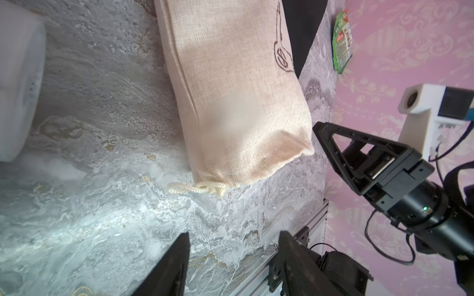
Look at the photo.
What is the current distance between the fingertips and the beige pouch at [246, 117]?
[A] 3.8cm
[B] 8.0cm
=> B
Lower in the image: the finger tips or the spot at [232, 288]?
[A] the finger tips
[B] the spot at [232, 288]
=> B
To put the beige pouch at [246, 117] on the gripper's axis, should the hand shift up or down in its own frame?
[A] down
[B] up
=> B
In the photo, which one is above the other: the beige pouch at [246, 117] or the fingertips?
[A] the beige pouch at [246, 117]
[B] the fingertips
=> A
